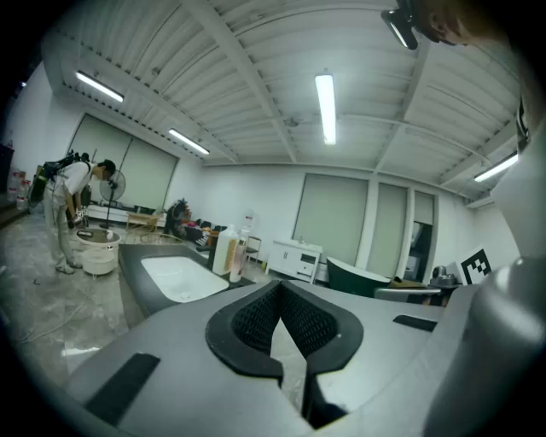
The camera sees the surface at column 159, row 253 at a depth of 608 mm.
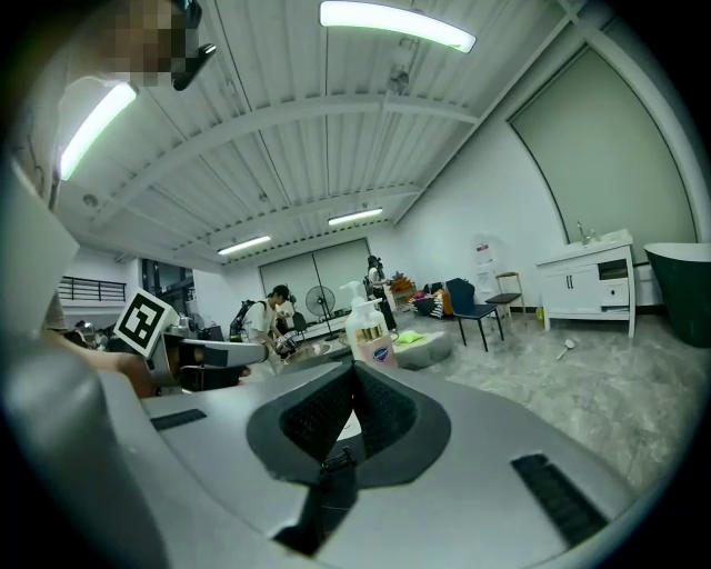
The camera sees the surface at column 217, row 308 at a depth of 4158 mm.
